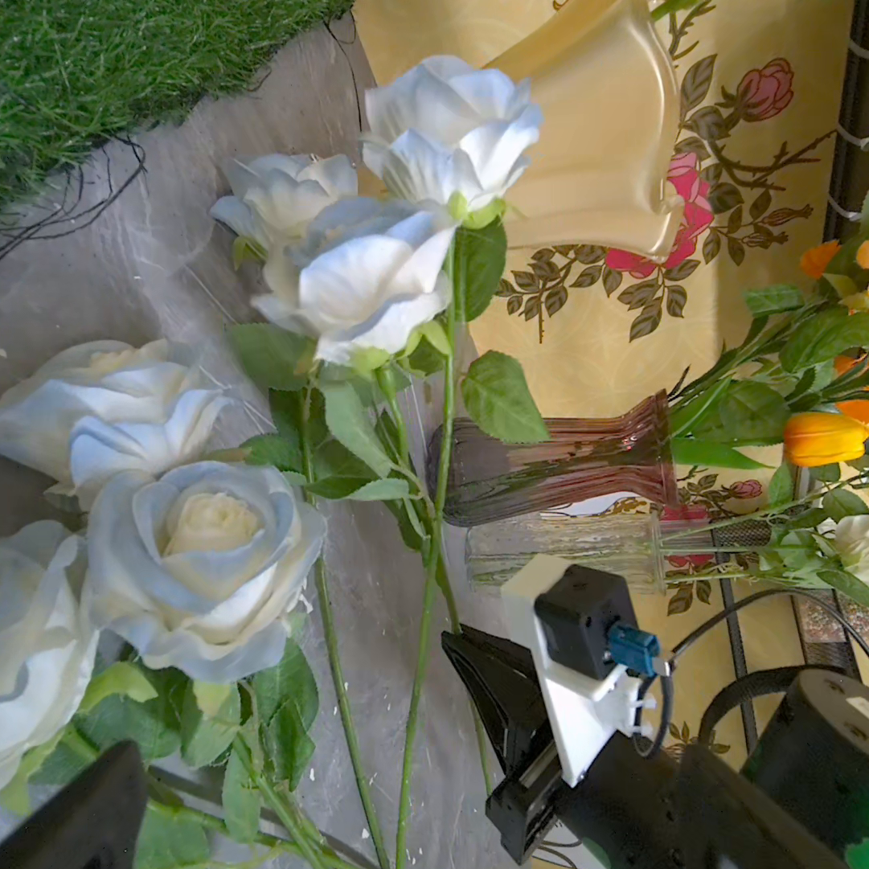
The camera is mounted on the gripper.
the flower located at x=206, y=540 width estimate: 6.6 cm
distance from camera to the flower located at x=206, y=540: 16.9 cm
